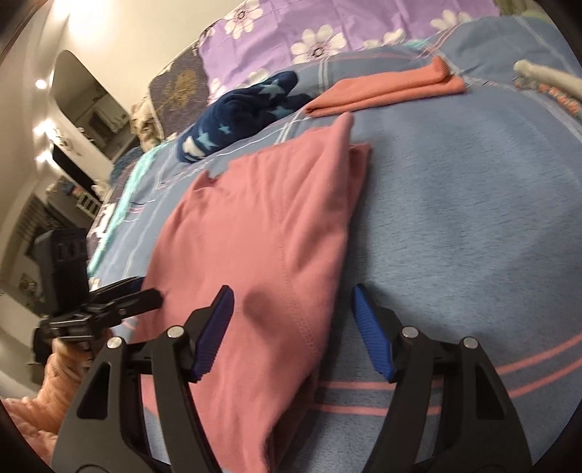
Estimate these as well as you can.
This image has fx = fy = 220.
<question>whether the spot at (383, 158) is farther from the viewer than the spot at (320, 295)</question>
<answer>Yes.</answer>
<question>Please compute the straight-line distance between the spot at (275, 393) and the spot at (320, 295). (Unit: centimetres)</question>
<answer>Roughly 5.5 cm in a straight line.</answer>
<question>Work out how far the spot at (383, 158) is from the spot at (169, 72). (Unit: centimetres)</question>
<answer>145.4 cm</answer>
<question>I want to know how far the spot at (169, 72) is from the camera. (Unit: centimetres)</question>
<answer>I'd say 95.0 cm.</answer>
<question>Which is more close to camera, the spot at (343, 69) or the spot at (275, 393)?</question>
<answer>The spot at (275, 393), it seems.</answer>
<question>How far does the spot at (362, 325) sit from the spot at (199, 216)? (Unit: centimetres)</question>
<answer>About 18.2 cm, straight-line.</answer>
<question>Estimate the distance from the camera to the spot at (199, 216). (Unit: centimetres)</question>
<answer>Somewhere near 21.1 cm.</answer>
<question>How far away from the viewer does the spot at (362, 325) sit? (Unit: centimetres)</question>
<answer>Approximately 9.1 cm.</answer>
